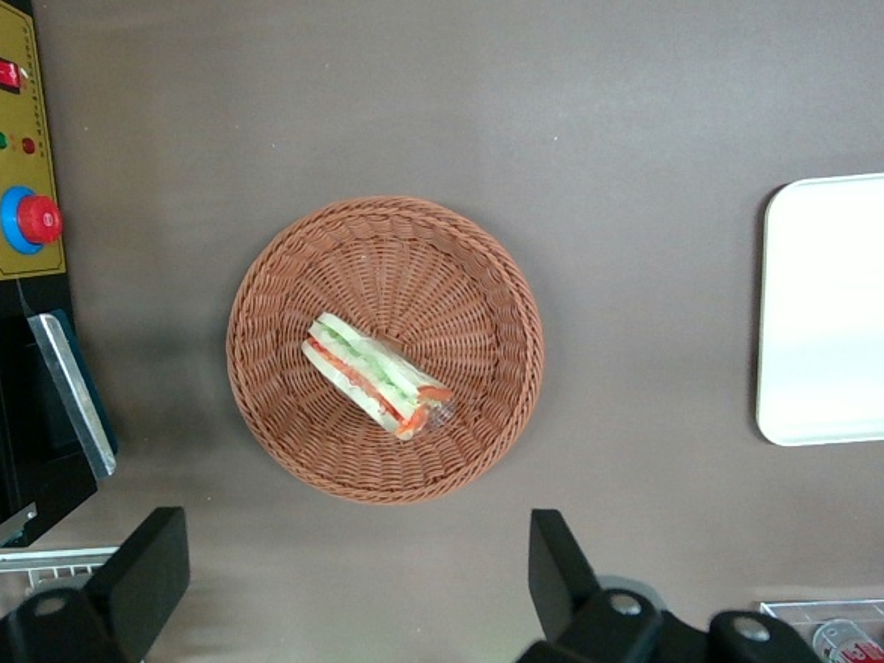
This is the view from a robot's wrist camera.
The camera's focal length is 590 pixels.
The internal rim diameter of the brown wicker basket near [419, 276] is 11 inches.
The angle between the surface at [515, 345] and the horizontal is 60 degrees.
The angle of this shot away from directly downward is 12 degrees.
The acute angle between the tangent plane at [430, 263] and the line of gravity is 87 degrees.
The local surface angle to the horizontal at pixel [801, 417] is 1 degree.
